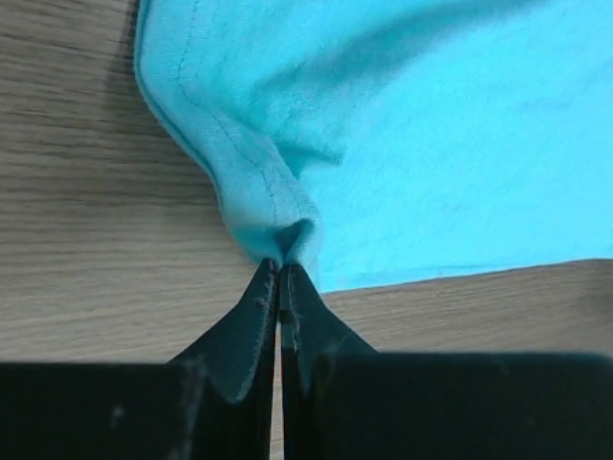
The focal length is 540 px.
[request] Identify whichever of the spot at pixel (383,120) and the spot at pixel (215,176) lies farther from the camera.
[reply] spot at pixel (383,120)
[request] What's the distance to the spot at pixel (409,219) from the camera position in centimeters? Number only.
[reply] 22.3
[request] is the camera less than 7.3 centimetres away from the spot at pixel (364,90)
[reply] no
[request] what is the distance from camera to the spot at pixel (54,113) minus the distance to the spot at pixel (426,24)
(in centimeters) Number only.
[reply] -4.6
